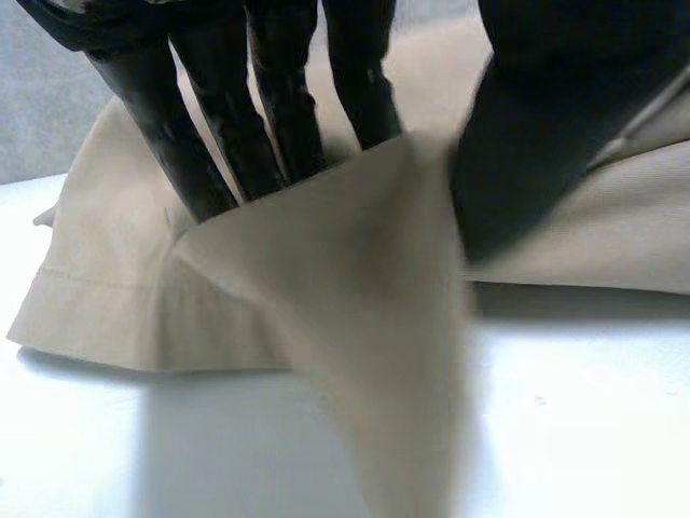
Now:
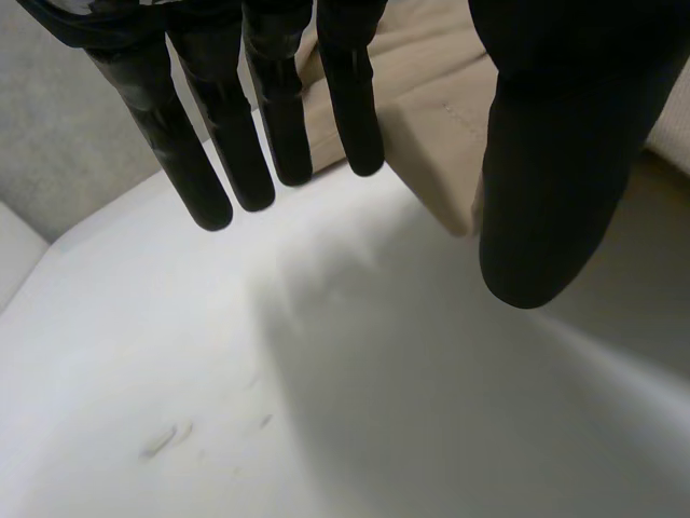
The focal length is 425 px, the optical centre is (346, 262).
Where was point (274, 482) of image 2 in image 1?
out of view
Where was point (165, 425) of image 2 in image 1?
out of view
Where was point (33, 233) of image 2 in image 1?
out of view
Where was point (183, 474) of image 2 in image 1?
out of view
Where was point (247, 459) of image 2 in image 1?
out of view
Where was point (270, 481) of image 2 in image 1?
out of view
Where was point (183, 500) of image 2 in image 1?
out of view
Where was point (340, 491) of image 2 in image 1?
out of view
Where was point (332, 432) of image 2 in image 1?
out of view
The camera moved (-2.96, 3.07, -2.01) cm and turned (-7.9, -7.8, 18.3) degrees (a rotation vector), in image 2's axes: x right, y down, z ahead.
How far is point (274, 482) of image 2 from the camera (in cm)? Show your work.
In image 1: out of view, so can't triangulate
Estimated depth: about 13.6 cm
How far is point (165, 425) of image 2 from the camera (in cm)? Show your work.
In image 1: out of view, so can't triangulate
Estimated depth: about 18.3 cm
